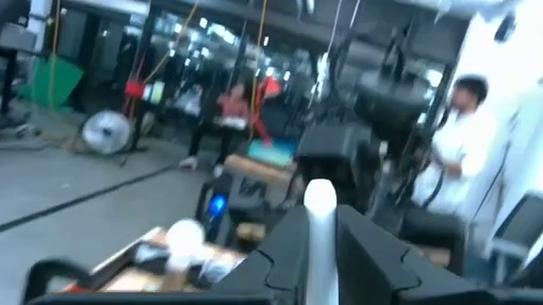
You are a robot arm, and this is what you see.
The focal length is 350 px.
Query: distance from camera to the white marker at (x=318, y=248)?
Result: roughly 0.10 metres
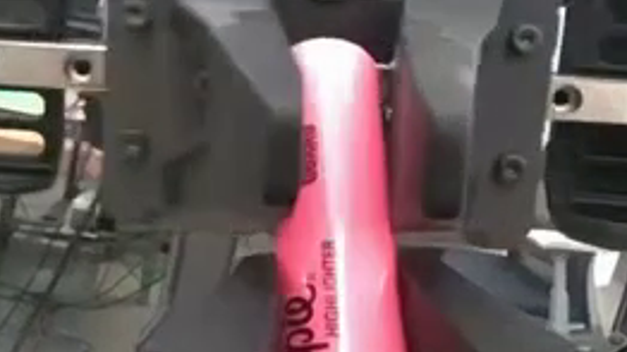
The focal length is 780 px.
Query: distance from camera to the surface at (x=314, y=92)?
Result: roughly 0.11 metres
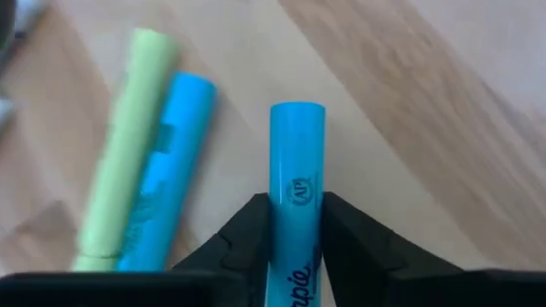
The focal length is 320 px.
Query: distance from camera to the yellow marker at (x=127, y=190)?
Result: roughly 0.12 metres
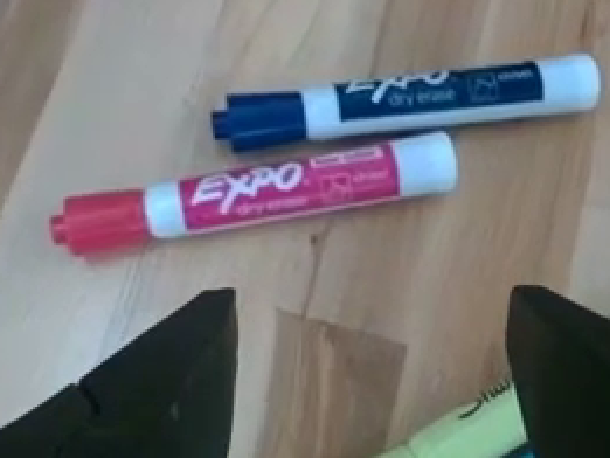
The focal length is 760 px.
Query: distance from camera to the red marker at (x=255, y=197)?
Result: roughly 0.22 metres
